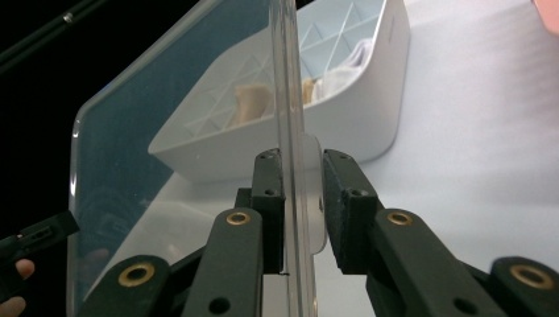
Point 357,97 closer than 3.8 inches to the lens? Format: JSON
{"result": false}
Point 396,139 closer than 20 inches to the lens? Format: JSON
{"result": true}
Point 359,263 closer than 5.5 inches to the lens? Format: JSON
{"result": true}
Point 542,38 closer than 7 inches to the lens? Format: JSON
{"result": false}
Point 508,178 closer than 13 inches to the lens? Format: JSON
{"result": true}
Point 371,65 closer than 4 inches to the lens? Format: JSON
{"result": false}
